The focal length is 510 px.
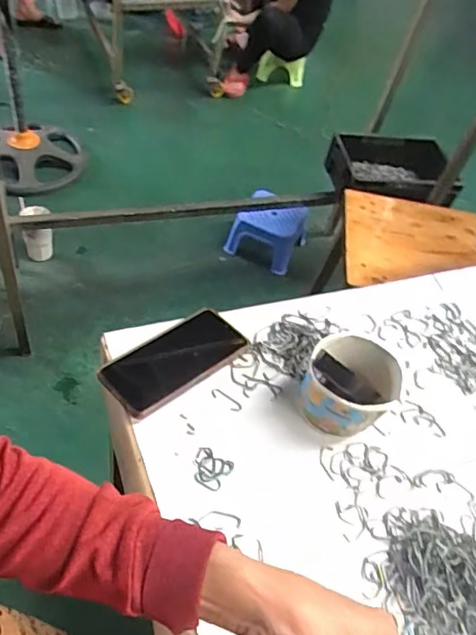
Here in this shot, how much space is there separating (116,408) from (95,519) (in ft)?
0.69

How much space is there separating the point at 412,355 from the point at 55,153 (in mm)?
1817

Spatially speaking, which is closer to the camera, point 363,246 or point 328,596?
point 328,596

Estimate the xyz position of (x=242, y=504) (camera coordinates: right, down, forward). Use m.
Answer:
(0.004, 0.180, 0.482)

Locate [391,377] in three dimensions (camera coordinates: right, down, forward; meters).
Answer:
(0.150, 0.062, 0.531)

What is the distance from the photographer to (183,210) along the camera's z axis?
4.936 ft

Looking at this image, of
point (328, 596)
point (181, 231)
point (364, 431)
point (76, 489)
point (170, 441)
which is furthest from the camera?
point (181, 231)

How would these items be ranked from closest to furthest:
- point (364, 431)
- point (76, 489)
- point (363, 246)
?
1. point (76, 489)
2. point (364, 431)
3. point (363, 246)

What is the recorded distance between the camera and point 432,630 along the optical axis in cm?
44.1

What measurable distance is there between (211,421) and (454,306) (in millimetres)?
379

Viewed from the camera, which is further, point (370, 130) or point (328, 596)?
point (370, 130)

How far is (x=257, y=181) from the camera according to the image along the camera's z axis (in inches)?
84.87

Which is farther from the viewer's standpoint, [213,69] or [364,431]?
[213,69]

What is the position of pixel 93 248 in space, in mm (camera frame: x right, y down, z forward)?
(-537, -249, 1863)

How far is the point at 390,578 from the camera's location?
0.46 meters

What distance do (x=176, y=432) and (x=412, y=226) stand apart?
0.79 m

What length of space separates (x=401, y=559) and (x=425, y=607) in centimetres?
4.2

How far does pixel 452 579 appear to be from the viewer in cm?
45.6

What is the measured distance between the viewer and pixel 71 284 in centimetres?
176.5

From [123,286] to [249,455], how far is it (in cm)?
124.3

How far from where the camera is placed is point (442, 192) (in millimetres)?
1554

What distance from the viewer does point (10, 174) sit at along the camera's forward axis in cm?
195.4

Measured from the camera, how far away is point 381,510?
1.666 feet
